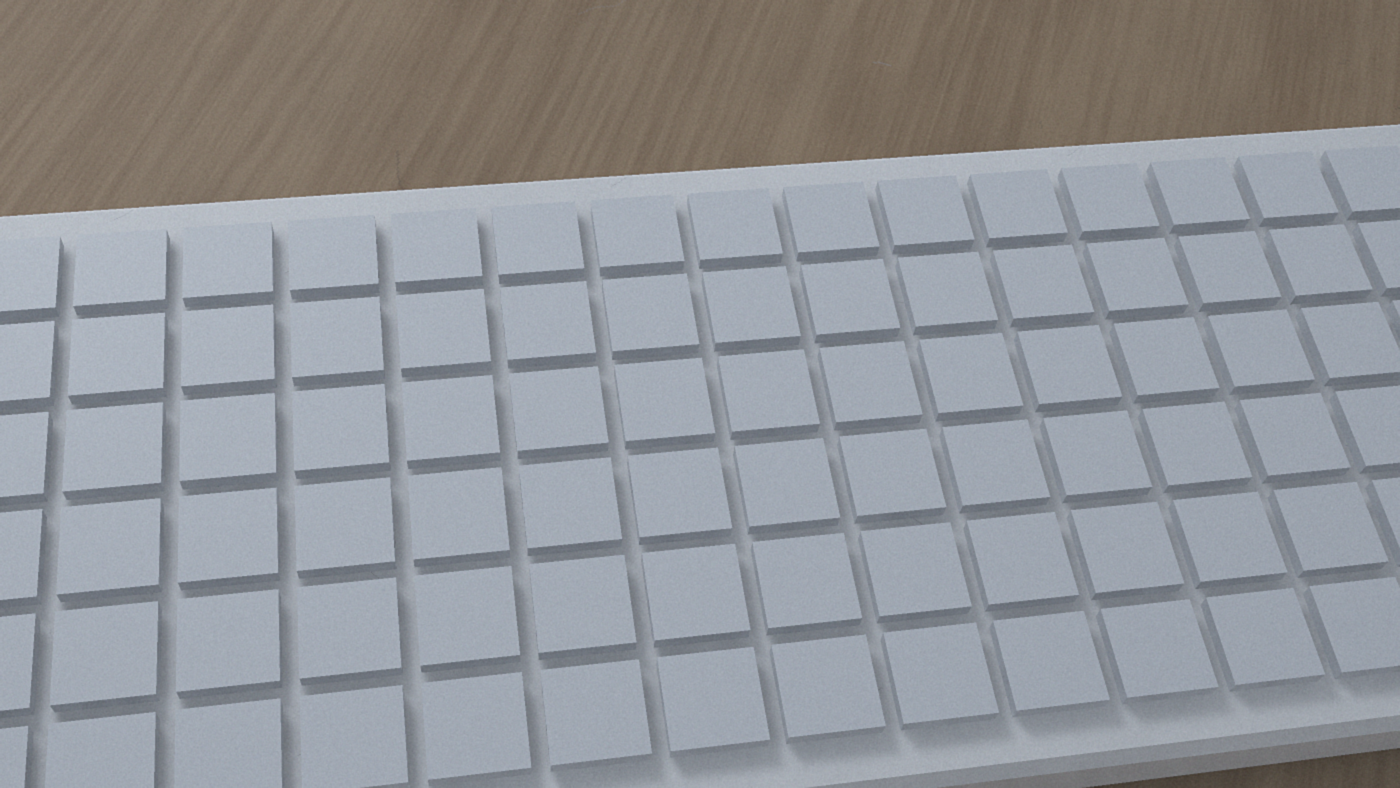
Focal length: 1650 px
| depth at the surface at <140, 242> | 30.4 cm |
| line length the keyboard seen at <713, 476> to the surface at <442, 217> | 7.4 cm |
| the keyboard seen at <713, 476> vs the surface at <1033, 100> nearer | The keyboard seen at <713, 476> |
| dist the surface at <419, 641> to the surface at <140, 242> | 9.7 cm |
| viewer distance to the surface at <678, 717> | 26.3 cm |
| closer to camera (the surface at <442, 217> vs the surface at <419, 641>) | The surface at <419, 641> |
